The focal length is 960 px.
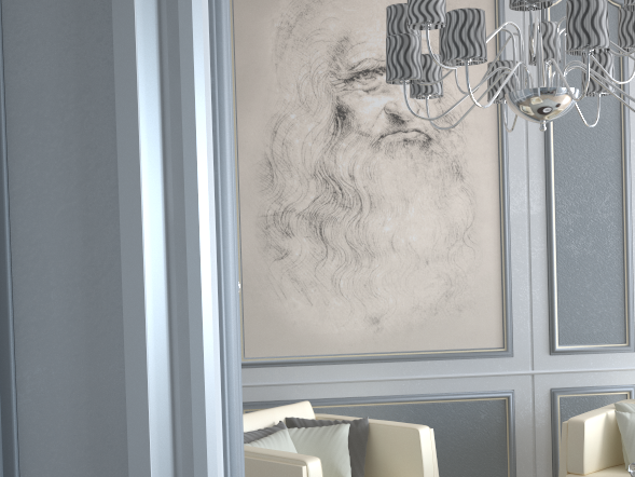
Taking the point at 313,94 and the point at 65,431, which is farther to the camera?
the point at 313,94

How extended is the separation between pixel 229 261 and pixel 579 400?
394 cm

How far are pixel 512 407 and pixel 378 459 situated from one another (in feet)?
2.91

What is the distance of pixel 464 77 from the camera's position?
4430 millimetres

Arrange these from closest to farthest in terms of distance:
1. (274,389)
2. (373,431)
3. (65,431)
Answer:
1. (65,431)
2. (373,431)
3. (274,389)

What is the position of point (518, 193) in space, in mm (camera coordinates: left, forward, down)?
(-935, 4441, -208)

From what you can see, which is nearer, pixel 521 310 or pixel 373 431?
pixel 373 431

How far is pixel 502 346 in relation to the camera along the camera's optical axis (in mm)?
4427

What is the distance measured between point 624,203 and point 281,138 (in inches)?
64.4

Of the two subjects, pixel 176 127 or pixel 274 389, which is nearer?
pixel 176 127

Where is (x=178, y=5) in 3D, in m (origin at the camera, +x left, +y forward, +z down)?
(0.10, 0.73, -0.17)

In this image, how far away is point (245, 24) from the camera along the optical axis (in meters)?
4.36

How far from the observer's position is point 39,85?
0.71 meters

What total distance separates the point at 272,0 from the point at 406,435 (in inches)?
80.0

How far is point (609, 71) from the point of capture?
3344 mm

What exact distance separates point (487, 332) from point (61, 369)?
3857 millimetres

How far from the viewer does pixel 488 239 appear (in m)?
4.43

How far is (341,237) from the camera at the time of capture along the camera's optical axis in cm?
438

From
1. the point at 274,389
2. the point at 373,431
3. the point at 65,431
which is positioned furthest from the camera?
the point at 274,389

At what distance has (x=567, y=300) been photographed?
4448 millimetres

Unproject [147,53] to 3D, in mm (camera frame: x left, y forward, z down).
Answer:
(126, 719, -137)

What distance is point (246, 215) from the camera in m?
4.35

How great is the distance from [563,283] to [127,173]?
3.97m
